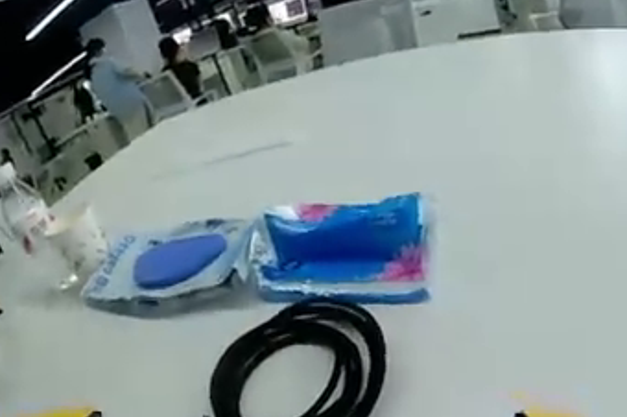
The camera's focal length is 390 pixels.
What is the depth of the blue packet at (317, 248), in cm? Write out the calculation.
True size ~ 13.4 cm
Edge pixels: (251, 248), (426, 248)
Apparent size = 426 - 251 = 175 px
Distance = focal length * true size / apparent size = 390 * 13.4 / 175 = 29.9 cm
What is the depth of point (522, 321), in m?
0.193
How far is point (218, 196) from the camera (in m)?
0.494
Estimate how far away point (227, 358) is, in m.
0.234
